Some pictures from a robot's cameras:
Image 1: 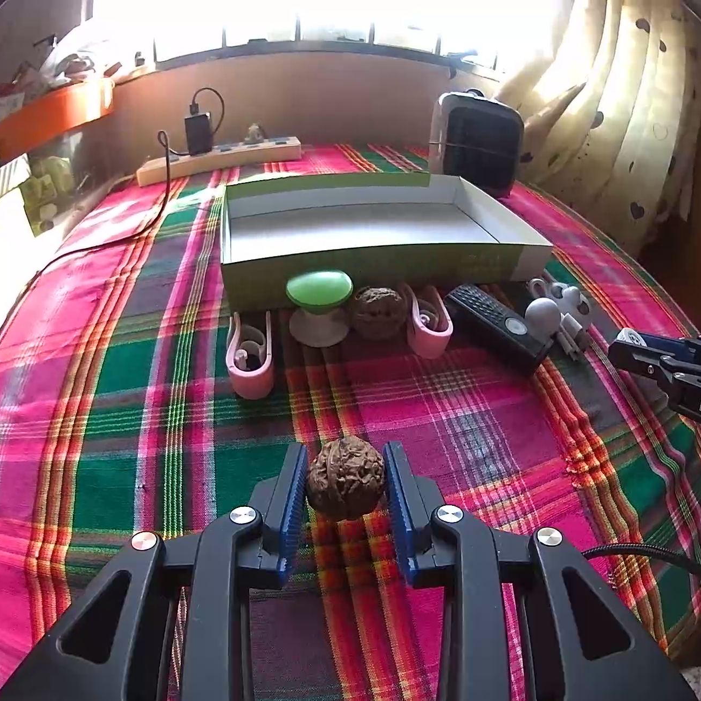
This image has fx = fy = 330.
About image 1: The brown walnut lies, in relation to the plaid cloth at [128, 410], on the right side of it in the image.
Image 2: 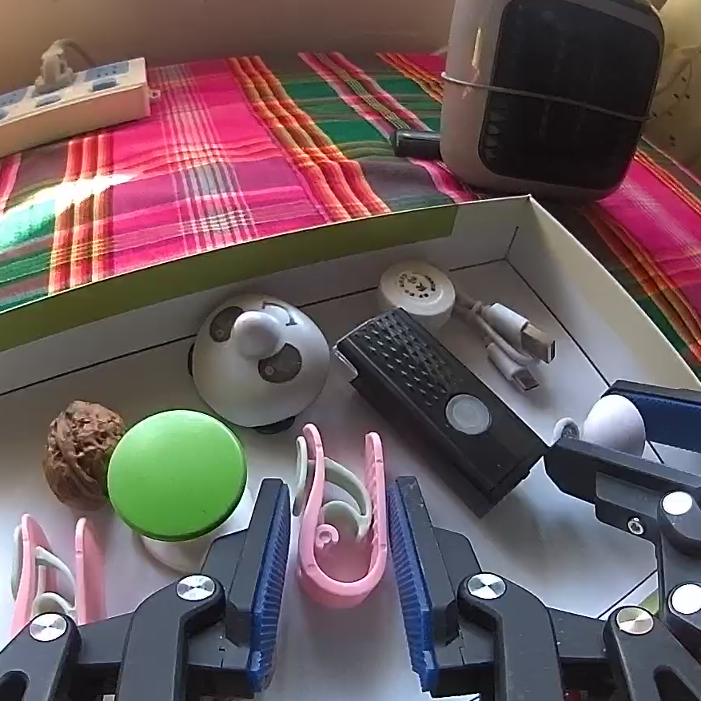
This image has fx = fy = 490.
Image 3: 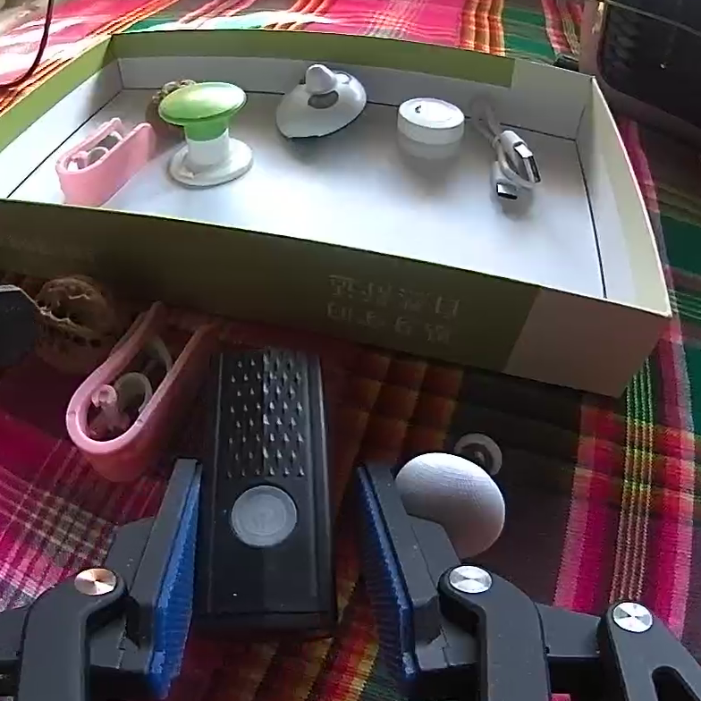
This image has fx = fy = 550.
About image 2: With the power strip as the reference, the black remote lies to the right in the picture.
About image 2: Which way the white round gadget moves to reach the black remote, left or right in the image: right.
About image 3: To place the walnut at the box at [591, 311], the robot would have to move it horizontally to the right in the image.
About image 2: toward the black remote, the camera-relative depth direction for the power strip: closer
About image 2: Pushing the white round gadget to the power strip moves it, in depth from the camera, farther
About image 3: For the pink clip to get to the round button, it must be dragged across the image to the right.
